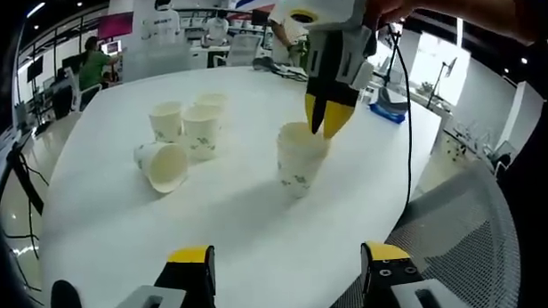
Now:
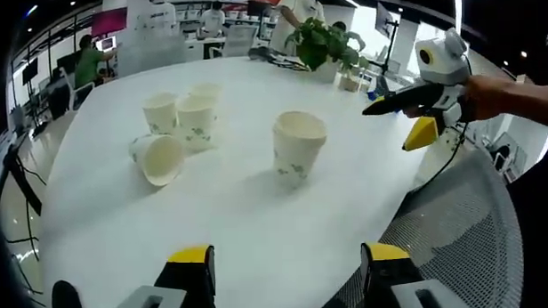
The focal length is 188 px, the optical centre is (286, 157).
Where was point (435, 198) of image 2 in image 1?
[434, 208]
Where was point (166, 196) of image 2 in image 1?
[171, 202]
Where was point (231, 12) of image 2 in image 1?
[236, 21]
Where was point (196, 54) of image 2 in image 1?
[200, 62]
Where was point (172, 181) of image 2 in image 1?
[177, 188]
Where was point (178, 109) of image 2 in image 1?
[183, 117]
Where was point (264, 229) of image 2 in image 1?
[267, 237]
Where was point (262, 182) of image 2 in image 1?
[265, 191]
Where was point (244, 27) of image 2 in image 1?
[248, 36]
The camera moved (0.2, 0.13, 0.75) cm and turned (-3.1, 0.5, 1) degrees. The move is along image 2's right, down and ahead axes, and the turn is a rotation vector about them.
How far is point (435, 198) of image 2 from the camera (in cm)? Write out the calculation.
Same point in image 1: (434, 208)
Lens distortion: too large to triangulate
Depth ~ 24.7 cm
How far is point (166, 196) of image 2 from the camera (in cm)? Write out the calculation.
Same point in image 1: (171, 202)
Lens distortion: too large to triangulate
Depth ~ 22.4 cm
